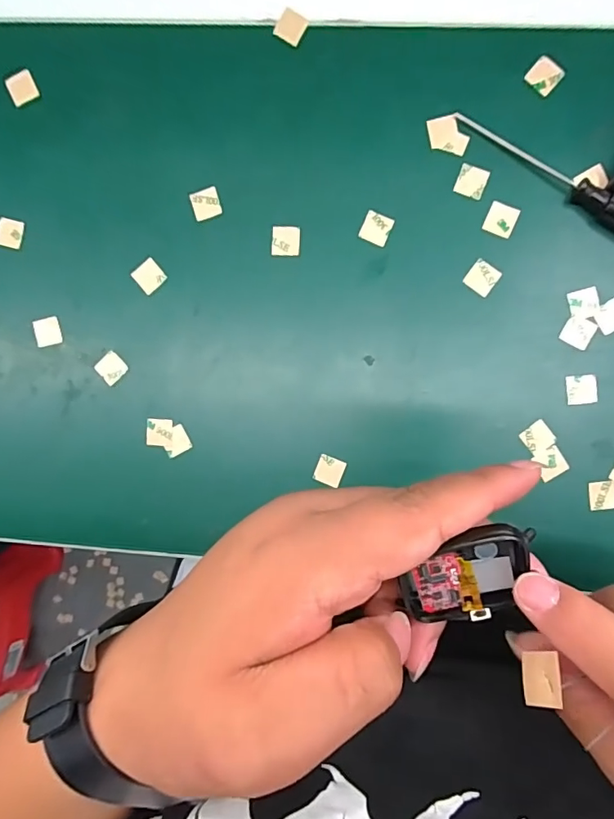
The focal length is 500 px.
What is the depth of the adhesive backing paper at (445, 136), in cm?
26.5
